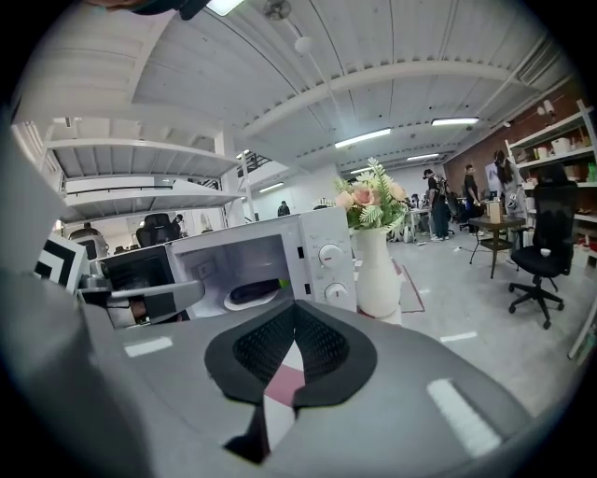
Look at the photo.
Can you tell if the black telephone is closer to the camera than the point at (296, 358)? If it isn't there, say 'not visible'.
not visible
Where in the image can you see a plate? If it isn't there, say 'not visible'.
(230, 304)
